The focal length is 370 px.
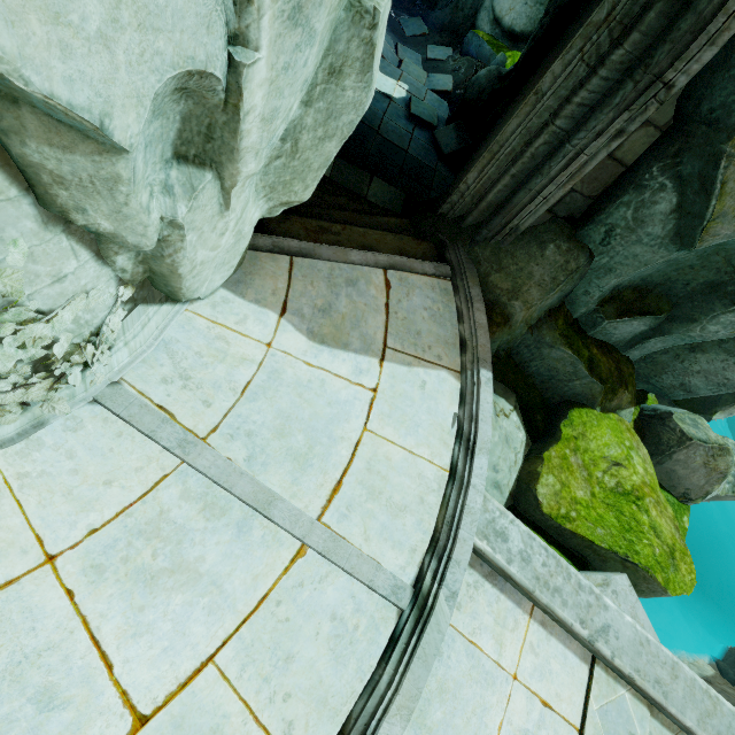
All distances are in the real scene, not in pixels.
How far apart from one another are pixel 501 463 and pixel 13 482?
578cm

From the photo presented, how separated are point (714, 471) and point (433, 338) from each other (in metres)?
6.73

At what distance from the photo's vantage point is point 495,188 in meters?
5.55

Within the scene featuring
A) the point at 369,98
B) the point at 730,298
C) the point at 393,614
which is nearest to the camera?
the point at 369,98

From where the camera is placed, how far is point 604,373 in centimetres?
648

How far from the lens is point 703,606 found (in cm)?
1585

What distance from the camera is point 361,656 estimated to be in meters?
3.52

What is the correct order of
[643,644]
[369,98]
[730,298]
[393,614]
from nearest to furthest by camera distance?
[369,98] < [393,614] < [643,644] < [730,298]

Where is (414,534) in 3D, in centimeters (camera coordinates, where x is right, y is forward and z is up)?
(53, 420, -191)

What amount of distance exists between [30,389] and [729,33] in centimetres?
685

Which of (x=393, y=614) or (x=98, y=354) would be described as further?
(x=393, y=614)

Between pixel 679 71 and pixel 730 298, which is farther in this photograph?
pixel 730 298

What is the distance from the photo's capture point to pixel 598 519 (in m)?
5.98

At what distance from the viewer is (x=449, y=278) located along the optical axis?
20.2 ft

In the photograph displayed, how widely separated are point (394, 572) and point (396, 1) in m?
16.3

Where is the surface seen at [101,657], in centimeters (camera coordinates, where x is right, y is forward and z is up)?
(-203, 281, -222)

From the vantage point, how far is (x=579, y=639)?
4484 millimetres

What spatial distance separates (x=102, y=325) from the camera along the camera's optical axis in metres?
3.25

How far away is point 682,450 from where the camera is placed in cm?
732

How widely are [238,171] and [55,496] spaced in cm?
301

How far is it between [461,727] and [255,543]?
2.82m

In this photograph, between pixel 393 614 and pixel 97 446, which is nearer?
pixel 97 446

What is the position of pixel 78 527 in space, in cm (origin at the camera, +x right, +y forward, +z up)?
(-239, 304, -132)
